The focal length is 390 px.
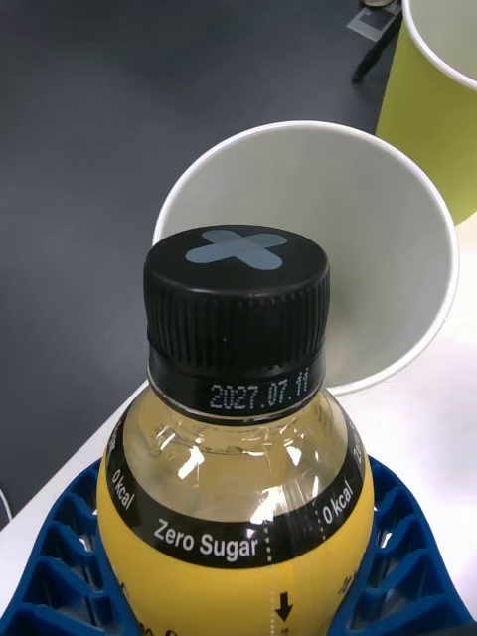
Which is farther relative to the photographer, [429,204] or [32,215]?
[32,215]

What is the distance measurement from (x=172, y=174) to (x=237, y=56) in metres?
0.620

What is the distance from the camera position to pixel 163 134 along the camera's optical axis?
1513 millimetres

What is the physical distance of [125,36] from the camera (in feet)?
5.566

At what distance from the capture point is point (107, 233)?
55.08 inches

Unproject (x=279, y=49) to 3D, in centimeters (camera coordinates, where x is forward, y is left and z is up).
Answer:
(159.9, -17.6, 111.8)

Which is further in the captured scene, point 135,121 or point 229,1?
point 229,1

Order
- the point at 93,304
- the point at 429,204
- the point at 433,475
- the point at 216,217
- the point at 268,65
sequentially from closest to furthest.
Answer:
the point at 429,204, the point at 216,217, the point at 433,475, the point at 93,304, the point at 268,65

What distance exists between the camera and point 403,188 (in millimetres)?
289

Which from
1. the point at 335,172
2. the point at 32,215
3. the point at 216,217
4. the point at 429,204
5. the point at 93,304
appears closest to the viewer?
the point at 429,204

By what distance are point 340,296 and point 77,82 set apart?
171.6cm

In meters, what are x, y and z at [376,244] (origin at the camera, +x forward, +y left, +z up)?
(0.353, -0.126, 0.068)

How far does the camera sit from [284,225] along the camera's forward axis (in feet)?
1.290

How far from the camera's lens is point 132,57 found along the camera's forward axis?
1.653 m

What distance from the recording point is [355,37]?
1588 mm

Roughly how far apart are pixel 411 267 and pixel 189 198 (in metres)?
0.182

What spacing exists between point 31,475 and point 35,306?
544mm

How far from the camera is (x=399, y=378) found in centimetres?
45.9

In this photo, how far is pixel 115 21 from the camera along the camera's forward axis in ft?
5.677

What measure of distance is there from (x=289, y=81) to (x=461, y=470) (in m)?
1.576

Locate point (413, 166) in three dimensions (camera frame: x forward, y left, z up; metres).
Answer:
(0.274, -0.125, 0.109)

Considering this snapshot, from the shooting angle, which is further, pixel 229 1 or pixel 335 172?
pixel 229 1

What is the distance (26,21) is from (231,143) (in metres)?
2.146
